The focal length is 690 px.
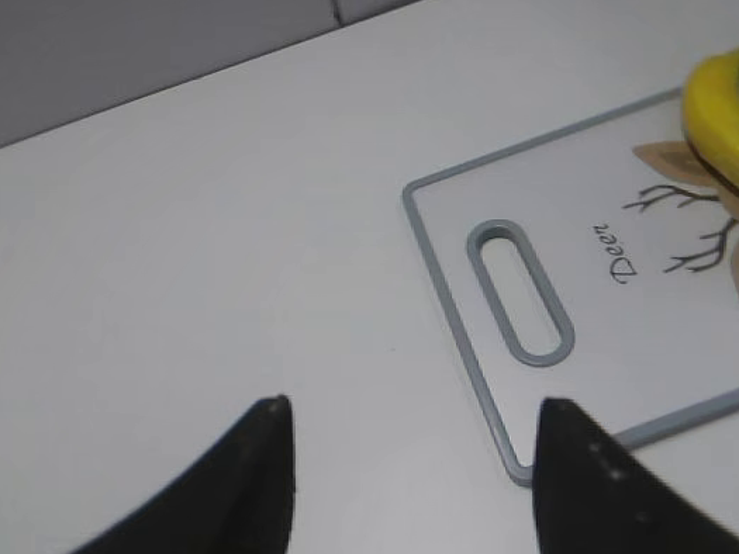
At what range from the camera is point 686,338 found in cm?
38.7

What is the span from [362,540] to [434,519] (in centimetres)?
4.1

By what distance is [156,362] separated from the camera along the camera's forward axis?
472 mm

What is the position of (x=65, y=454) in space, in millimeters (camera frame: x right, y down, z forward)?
(-192, 112, 451)

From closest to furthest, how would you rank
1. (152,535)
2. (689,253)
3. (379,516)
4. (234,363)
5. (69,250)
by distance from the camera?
(152,535) < (379,516) < (689,253) < (234,363) < (69,250)

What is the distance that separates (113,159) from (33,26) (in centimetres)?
11.8

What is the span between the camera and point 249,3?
59.4 centimetres

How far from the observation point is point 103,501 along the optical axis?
0.428 metres

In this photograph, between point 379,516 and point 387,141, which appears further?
point 387,141

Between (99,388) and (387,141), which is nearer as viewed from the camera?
(99,388)

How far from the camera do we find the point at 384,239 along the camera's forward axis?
48.2 centimetres

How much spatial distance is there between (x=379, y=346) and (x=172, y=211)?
213mm

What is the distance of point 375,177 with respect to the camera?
1.690 ft

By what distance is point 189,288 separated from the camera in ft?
1.637

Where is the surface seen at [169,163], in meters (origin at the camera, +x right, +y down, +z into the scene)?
(-0.163, -0.093, 0.575)

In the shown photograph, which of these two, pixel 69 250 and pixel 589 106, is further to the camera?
pixel 69 250

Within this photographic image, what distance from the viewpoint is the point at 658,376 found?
0.379 meters

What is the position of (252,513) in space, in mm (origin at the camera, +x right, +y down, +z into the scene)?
(-16, 32, 96)

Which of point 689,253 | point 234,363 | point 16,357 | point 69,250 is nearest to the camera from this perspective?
point 689,253

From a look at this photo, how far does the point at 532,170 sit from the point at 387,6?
248 mm

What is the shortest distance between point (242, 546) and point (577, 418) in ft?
0.172

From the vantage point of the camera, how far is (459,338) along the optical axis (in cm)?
42.1

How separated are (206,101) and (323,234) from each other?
0.196 m
